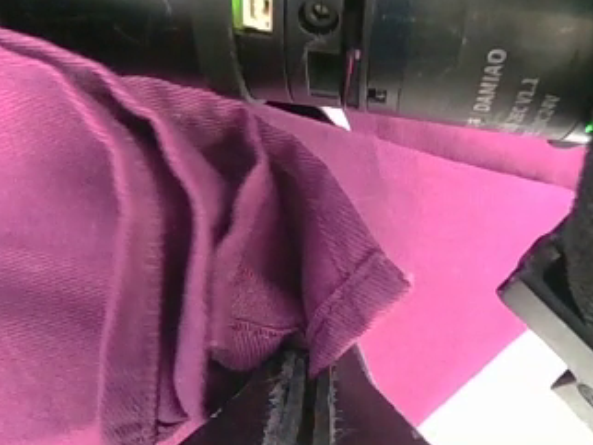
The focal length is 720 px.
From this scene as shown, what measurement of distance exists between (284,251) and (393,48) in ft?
0.183

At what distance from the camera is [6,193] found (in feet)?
0.478

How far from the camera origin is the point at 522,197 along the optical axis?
11.22 inches

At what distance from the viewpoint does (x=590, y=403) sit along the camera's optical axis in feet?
0.326

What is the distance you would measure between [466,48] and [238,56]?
0.117 ft

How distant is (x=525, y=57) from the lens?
101 mm

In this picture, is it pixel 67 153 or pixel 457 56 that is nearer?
pixel 457 56

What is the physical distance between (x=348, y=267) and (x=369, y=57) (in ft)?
0.137

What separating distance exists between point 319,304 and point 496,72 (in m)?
0.055

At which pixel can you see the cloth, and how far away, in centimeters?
(332, 289), 13.4 centimeters

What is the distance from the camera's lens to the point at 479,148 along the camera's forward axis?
274 mm

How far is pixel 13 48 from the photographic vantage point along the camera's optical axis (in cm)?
11.8

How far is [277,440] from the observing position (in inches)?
3.43

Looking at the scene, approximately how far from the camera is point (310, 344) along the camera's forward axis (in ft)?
0.419

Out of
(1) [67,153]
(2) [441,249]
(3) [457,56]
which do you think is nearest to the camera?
(3) [457,56]

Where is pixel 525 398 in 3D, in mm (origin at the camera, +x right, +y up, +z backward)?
(126, -96, -384)

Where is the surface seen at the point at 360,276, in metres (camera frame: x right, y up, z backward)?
(0.012, -0.010, -0.131)
